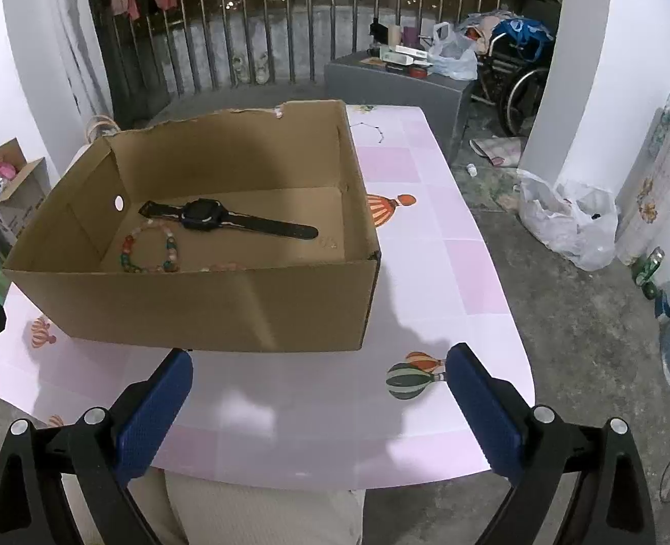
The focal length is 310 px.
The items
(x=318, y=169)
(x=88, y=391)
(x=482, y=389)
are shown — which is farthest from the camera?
(x=318, y=169)

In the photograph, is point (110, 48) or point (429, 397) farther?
point (110, 48)

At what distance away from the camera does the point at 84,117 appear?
37.79 inches

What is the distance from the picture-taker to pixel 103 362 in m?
0.23

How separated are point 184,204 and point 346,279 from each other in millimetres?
290

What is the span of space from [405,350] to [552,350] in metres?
0.78

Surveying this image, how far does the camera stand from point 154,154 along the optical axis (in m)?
0.32

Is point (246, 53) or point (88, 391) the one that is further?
point (246, 53)

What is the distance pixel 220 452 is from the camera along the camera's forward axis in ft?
0.64

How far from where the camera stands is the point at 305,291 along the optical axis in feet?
0.59

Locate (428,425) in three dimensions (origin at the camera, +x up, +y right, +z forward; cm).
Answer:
(-11.4, 7.1, 20.9)

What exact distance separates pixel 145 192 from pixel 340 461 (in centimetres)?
39.4

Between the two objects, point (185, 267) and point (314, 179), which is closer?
point (185, 267)

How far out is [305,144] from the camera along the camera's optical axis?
0.34 m

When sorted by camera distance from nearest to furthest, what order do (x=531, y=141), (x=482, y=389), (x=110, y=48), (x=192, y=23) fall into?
(x=482, y=389)
(x=531, y=141)
(x=110, y=48)
(x=192, y=23)

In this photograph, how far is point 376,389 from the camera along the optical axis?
228 millimetres

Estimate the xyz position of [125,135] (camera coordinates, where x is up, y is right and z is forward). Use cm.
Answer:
(16.7, -25.5, 29.6)

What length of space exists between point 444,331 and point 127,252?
350 mm

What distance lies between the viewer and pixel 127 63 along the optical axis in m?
1.55

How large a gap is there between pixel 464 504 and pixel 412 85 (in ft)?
4.10

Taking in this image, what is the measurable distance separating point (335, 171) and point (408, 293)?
0.580 ft

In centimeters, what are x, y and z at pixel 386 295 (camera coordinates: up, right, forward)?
(-2.1, 4.7, 28.1)

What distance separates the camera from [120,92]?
152.4 centimetres
